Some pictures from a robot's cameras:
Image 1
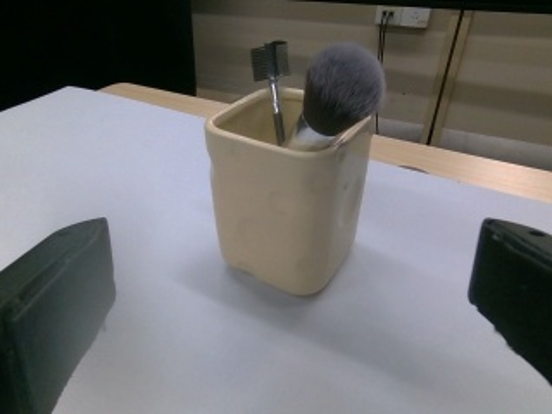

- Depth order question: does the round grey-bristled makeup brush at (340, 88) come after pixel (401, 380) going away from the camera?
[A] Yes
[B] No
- B
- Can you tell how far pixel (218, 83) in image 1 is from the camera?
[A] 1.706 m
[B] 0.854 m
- A
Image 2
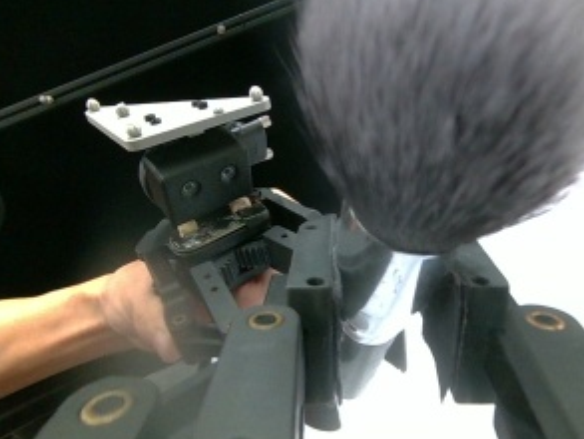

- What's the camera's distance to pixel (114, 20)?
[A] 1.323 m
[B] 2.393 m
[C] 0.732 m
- C
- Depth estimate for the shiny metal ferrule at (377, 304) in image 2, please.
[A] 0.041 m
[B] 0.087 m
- B
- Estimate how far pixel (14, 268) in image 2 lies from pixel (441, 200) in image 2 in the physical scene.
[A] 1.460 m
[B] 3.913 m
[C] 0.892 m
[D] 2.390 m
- C
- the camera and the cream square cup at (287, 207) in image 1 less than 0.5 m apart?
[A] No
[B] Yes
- B
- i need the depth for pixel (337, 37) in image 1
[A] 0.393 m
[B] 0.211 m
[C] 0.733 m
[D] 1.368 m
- D
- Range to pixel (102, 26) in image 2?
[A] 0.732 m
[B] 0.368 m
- A
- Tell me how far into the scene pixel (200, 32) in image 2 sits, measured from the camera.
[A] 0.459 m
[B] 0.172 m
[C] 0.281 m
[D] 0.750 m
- D
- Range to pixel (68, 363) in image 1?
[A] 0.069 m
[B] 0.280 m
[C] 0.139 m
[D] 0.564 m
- A
